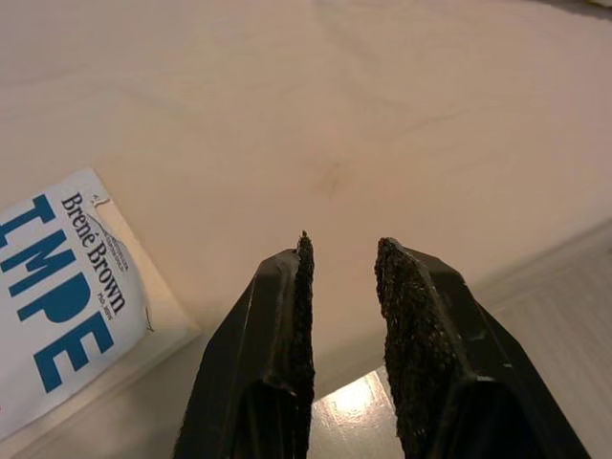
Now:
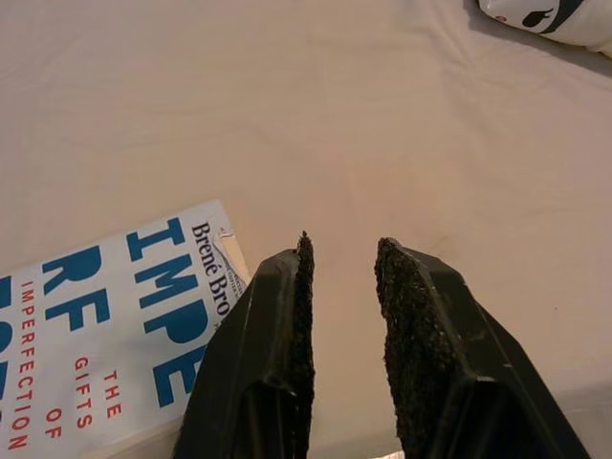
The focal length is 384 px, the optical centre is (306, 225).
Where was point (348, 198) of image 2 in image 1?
[232, 142]
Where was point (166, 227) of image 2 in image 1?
[32, 206]
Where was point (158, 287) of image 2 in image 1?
[29, 271]
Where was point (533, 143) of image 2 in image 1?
[410, 59]
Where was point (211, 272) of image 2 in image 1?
[89, 242]
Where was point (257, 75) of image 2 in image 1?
[114, 30]
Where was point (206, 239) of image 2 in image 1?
[79, 210]
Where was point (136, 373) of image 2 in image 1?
[14, 365]
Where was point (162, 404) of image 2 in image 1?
[48, 389]
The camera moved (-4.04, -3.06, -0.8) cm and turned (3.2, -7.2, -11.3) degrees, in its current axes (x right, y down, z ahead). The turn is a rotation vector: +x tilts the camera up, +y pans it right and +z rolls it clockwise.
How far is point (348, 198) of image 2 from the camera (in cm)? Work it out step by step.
In image 1: (232, 142)
Lens distortion: small
Corrected for the turn = (232, 142) rotated by (-3.2, 7.2, 11.3) degrees = (296, 157)
Disparity in x = 296 - 348 = -52 px
Pixels from centre = 296 - 306 = -10 px
Depth = (focal length · move right - pixels from centre · move ahead) / disparity = (384 · (-4.04) - (-10) · (-0.8)) / (-52) = (-1551.36 - 8) / (-52) = -1559.36 / (-52) = 30.0 cm
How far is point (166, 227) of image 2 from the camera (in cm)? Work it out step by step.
In image 1: (32, 206)
Lens distortion: small
Corrected for the turn = (32, 206) rotated by (-3.2, 7.2, 11.3) degrees = (106, 183)
Disparity in x = 106 - 166 = -60 px
Pixels from centre = 106 - 306 = -200 px
Depth = (focal length · move right - pixels from centre · move ahead) / disparity = (384 · (-4.04) - (-200) · (-0.8)) / (-60) = (-1551.36 - 160) / (-60) = -1711.36 / (-60) = 28.5 cm
